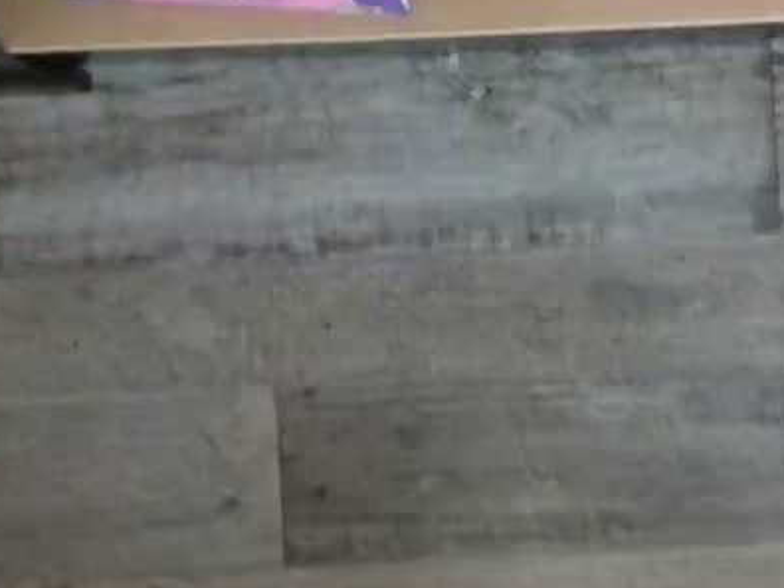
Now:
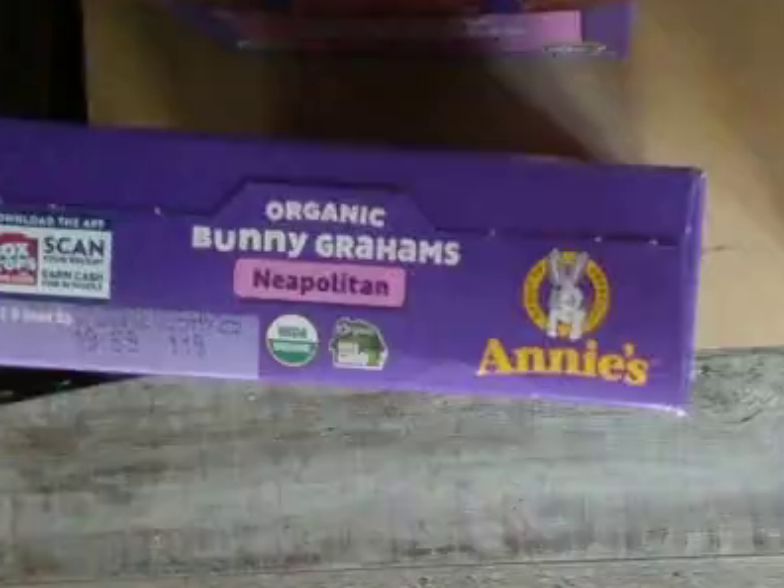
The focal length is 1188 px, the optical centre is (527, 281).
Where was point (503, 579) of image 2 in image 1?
[314, 274]
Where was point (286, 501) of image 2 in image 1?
[123, 210]
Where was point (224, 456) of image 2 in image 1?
[68, 170]
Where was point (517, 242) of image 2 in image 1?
out of view
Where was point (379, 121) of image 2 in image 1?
out of view
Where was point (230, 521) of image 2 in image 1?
[74, 227]
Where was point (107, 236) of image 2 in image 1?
out of view
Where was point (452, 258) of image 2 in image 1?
out of view
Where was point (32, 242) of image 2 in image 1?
out of view
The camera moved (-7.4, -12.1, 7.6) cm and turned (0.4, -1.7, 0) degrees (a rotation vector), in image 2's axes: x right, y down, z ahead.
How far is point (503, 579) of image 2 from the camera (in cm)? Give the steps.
Same point in image 1: (314, 274)
Lens distortion: small
Corrected for the turn = (314, 274) rotated by (-0.4, 1.7, 0) degrees = (350, 282)
Parallax in y = 282 - 579 = -297 px
Pixels from centre = 282 - 281 = 1 px
Depth = (focal length * move down - pixels from centre * move ahead) / parallax = (1188 * (-12.1) - 1 * 7.6) / (-297) = (-14374.8 - 7.6) / (-297) = -14382.4 / (-297) = 48.4 cm
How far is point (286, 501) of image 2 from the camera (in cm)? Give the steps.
Same point in image 1: (123, 210)
Lens distortion: small
Corrected for the turn = (123, 210) rotated by (-0.4, 1.7, 0) degrees = (162, 219)
Parallax in y = 219 - 501 = -282 px
Pixels from centre = 219 - 281 = -62 px
Depth = (focal length * move down - pixels from centre * move ahead) / parallax = (1188 * (-12.1) - (-62) * 7.6) / (-282) = (-14374.8 - (-471.2)) / (-282) = -13903.6 / (-282) = 49.3 cm
